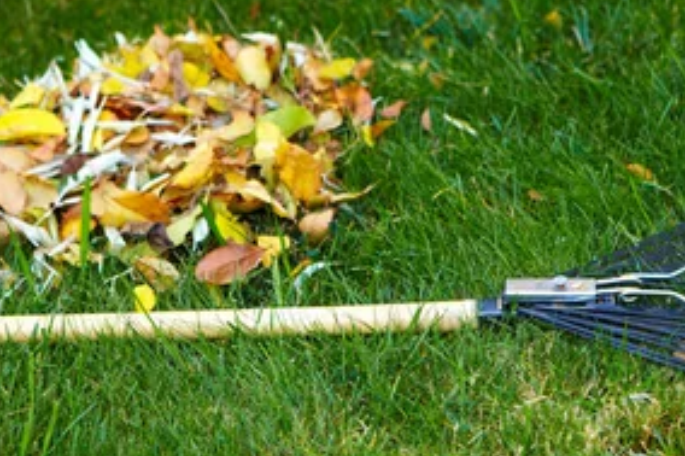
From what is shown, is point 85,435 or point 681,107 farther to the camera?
point 681,107

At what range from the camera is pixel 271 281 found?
296cm

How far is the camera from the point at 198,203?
301cm

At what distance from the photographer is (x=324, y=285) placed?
9.69 ft

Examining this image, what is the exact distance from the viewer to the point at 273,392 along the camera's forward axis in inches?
103

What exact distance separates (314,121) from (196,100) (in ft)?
0.92

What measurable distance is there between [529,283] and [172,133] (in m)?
0.93

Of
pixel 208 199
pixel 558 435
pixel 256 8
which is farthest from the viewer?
pixel 256 8

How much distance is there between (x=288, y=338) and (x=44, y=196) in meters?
0.70

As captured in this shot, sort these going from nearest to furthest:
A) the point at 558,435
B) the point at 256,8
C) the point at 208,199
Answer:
the point at 558,435, the point at 208,199, the point at 256,8

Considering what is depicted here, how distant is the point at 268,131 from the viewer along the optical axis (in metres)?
3.05

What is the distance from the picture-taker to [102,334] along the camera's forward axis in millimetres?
2737

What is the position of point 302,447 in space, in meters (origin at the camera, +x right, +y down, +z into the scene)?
(-0.07, 0.40, 2.49)

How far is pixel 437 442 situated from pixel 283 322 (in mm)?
415

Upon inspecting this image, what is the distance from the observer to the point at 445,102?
3396 millimetres

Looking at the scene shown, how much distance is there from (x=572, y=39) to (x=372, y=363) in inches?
52.1

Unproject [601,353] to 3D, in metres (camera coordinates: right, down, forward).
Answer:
(0.50, 0.24, 2.66)

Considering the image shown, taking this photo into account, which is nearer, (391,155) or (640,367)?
(640,367)

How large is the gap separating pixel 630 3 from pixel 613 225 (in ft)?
2.99

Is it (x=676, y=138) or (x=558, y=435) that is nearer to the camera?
(x=558, y=435)

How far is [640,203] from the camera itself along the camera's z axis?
9.87 feet

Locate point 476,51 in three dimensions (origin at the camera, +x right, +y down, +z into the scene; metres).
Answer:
(0.35, -0.45, 3.56)

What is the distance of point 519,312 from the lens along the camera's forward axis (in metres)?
2.72
